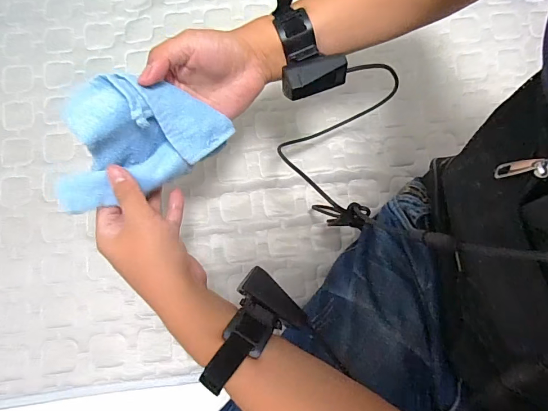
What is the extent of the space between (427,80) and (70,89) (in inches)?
22.93

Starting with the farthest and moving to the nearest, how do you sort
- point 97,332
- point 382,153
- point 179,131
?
point 382,153, point 97,332, point 179,131

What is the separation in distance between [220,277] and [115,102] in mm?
301

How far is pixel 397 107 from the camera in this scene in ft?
1.97

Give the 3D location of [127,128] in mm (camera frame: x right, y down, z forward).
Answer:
(-135, -72, 343)

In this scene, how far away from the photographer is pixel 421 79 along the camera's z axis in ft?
1.99

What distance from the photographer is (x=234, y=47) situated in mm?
369

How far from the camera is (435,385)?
384 mm

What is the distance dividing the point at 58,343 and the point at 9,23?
0.53 meters

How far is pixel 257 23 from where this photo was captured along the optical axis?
0.39 metres

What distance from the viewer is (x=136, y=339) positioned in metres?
0.53

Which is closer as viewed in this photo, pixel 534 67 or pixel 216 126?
pixel 216 126

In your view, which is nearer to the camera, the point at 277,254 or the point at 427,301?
the point at 427,301

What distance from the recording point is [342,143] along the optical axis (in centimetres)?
59.1

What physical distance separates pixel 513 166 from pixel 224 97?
276 millimetres

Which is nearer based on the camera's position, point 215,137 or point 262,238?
point 215,137

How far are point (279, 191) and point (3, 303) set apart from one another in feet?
1.42

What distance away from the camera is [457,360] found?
1.241ft

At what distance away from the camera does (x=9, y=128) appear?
0.59 metres

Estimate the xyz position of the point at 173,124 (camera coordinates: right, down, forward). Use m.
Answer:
(-0.099, -0.080, 0.364)

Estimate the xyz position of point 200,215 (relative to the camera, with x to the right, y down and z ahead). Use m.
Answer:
(-0.113, 0.016, 0.567)

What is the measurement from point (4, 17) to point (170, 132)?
50.9 cm

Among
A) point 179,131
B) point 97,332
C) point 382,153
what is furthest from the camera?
point 382,153
